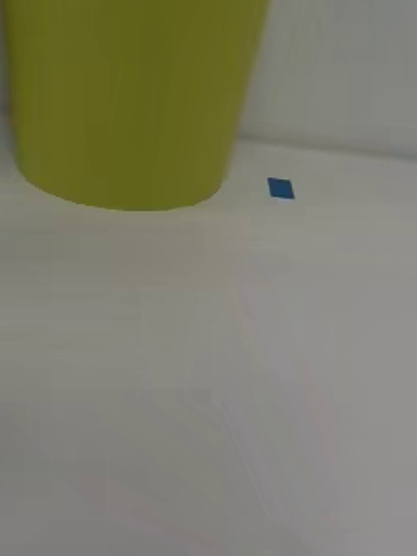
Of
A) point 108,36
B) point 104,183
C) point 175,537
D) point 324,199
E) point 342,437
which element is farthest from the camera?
point 324,199

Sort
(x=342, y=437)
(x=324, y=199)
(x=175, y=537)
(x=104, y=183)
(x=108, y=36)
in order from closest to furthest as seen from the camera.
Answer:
1. (x=175, y=537)
2. (x=342, y=437)
3. (x=108, y=36)
4. (x=104, y=183)
5. (x=324, y=199)

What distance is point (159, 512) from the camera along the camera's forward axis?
0.254m

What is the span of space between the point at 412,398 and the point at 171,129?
0.746 feet

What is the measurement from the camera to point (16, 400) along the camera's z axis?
0.963 ft

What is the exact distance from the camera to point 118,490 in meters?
0.260

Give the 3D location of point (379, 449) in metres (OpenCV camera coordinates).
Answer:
(0.074, 0.075, 0.301)

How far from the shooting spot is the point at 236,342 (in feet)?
1.169

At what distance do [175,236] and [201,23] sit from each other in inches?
5.16

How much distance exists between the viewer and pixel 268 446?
0.962 ft

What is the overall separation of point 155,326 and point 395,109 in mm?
381

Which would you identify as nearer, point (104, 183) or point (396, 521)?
point (396, 521)

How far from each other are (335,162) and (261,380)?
335 mm

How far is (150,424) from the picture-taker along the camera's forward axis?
293 mm

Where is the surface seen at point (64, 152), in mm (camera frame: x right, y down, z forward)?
(-95, -83, 455)

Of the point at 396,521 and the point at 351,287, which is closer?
the point at 396,521

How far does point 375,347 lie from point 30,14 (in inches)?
11.13

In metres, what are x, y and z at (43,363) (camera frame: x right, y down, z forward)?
(-0.077, 0.040, 0.317)

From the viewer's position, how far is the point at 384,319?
1.303ft

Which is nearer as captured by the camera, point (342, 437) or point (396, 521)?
point (396, 521)

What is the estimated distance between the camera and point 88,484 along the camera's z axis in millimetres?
260

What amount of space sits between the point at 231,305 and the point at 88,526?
6.70 inches

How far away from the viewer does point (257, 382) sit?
329 mm
